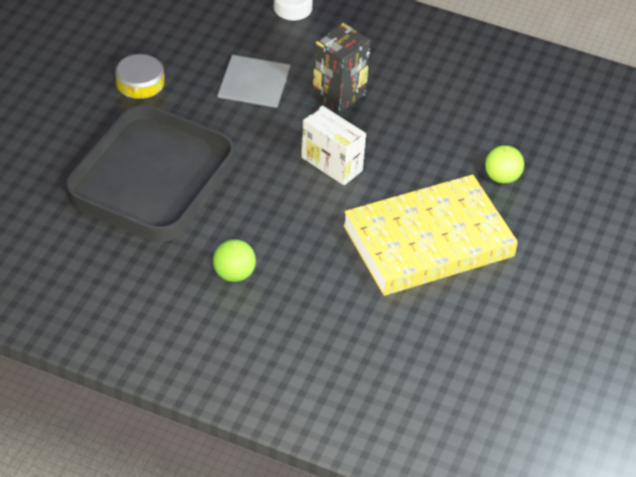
What is the depth value of the can at (139, 76)? I need it in m. Digits only.
2.84

what is distance of the box at (333, 145) to the camera
I need it in m. Digits only.
2.69

The book at (429, 235) — depth? I need it in m. Digits only.
2.62

Tell me the distance from the camera to the spot at (323, 102). I need it in m. Digits only.
2.86

How far back from the lens is the spot at (40, 289)? I need it in m. Digits only.
2.56

Please determine whether the spot at (284, 165) is closer to the camera than the spot at (541, 14). Write 1 for yes and 0 for no.
1

Find the distance between the box at (333, 145) and the can at (139, 76). I need it in m. Digits only.
0.39

